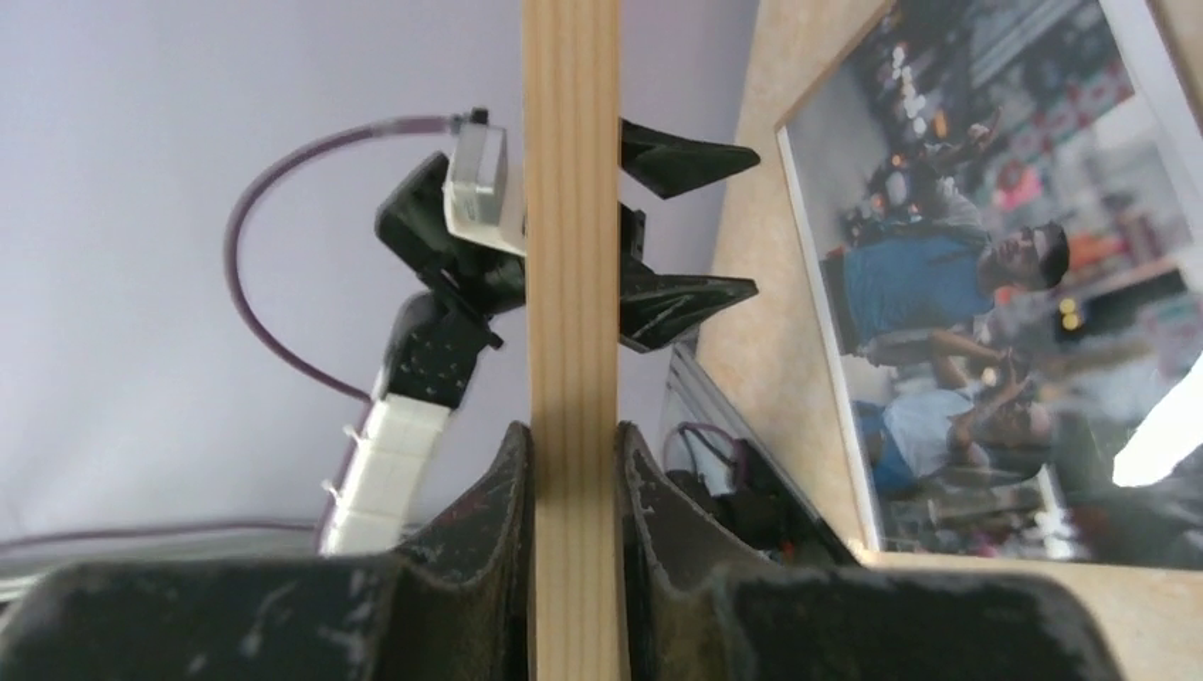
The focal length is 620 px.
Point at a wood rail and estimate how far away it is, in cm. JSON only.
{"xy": [569, 27], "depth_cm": 11.5}
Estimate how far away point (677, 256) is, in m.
0.819
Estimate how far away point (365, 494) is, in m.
0.467
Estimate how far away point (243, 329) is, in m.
0.702
